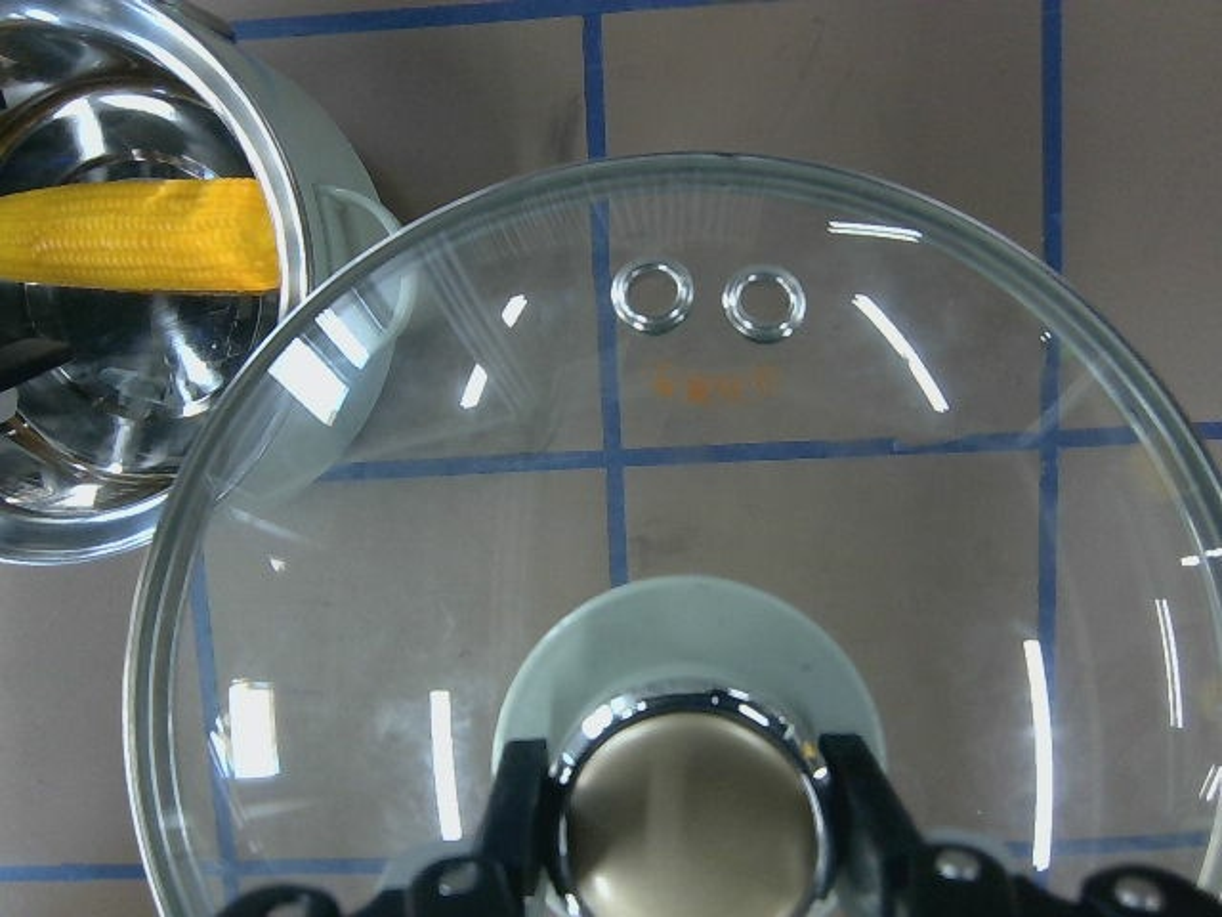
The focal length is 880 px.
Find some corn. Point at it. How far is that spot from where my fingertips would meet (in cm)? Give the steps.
Where the fingertips would meet: at (682, 784), depth ≈ 16.0 cm
Corn: at (184, 234), depth ≈ 38.7 cm
Ahead = object depth − fingertip depth = 38.7 − 16.0 = 22.7 cm
Right of the fingertips ≈ -20.3 cm
Down from the fingertips ≈ -15.6 cm
Straight-line distance = √(ahead² + right² + down²) = √(22.7² + (-20.3)² + (-15.6)²) = 34.2 cm
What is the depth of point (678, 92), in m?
0.460
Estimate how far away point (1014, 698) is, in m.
0.468
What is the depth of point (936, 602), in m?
0.480
